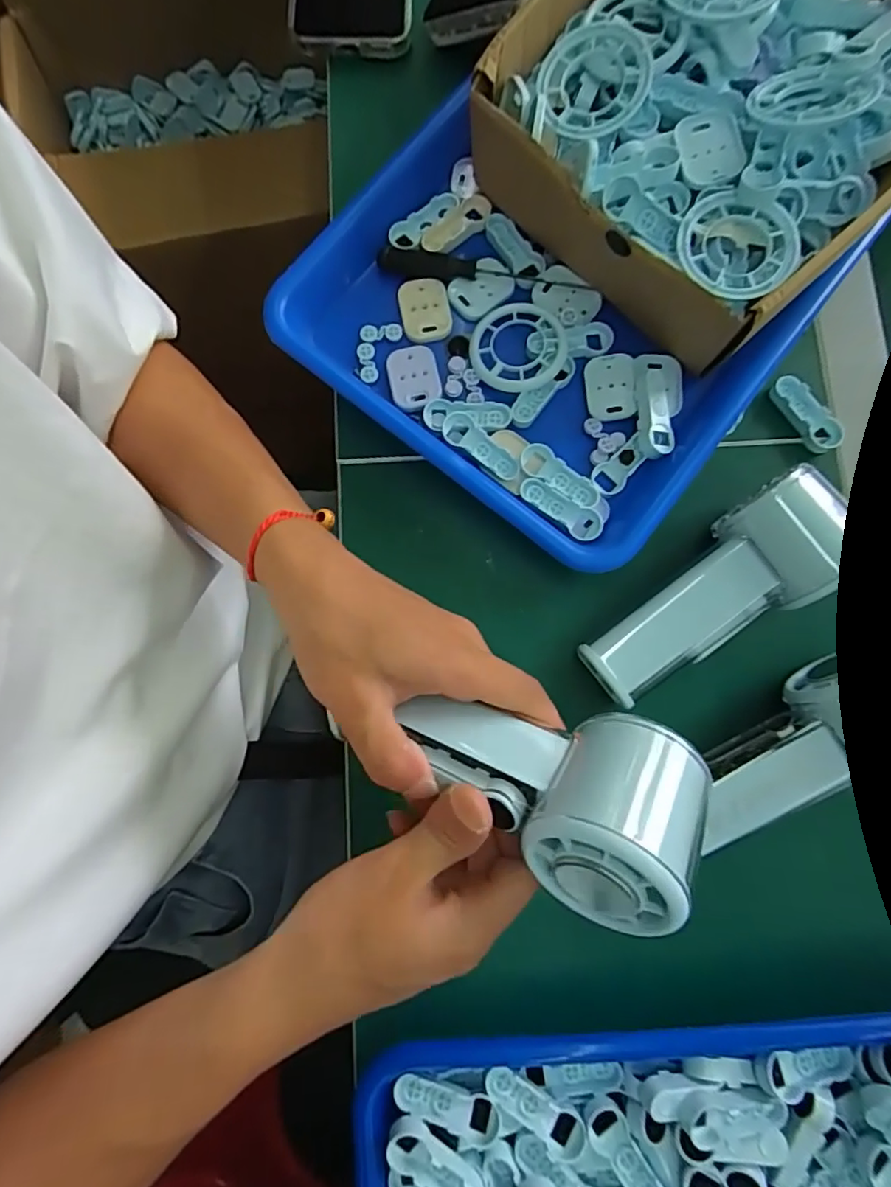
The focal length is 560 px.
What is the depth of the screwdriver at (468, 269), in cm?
34.0
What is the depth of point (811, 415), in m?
0.325
